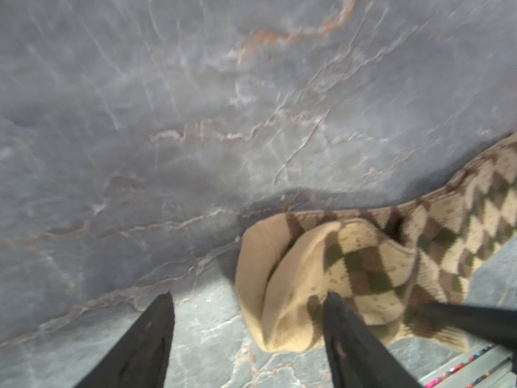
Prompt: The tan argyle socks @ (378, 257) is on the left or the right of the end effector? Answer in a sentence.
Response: To grasp the tan argyle socks @ (378, 257), the jaws have to slide right.

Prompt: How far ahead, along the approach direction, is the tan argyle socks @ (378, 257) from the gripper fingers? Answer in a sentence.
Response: The gripper's remaining advance to be level with the tan argyle socks @ (378, 257) is 38 mm.

